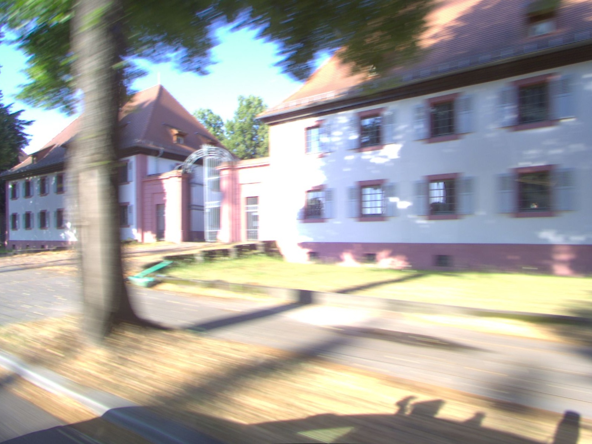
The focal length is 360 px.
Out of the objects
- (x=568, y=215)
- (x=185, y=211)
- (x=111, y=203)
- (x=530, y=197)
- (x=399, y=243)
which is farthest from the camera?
(x=185, y=211)

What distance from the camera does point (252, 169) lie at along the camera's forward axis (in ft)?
66.4

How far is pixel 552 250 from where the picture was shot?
38.9ft

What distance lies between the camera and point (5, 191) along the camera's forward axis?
133ft

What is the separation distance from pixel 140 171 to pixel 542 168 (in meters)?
23.6

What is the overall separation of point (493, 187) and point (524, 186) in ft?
3.71

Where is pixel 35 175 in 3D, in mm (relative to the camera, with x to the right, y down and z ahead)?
(-24415, -4216, 35584)

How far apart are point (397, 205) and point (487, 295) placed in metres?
8.19

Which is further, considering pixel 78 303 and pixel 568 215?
pixel 568 215

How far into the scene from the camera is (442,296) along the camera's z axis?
728 centimetres

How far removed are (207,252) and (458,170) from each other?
1033 centimetres

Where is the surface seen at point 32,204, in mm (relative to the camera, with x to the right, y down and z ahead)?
(-25016, -1595, 35946)

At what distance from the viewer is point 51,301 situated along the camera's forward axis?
296 inches

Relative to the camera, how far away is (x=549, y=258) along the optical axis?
11.9 metres

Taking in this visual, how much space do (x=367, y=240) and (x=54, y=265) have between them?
1221 centimetres

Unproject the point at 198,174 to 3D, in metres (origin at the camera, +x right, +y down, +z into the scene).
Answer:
(-7.81, -3.62, 29.67)

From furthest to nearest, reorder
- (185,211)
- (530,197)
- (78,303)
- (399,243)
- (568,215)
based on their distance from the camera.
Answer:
(185,211), (399,243), (530,197), (568,215), (78,303)

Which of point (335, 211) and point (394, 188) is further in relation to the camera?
point (335, 211)

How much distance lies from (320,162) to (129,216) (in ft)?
44.4

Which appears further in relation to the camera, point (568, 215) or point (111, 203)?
point (568, 215)

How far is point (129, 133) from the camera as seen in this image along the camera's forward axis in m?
4.48

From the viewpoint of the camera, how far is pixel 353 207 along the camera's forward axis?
53.3 ft

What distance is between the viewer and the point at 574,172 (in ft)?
38.1
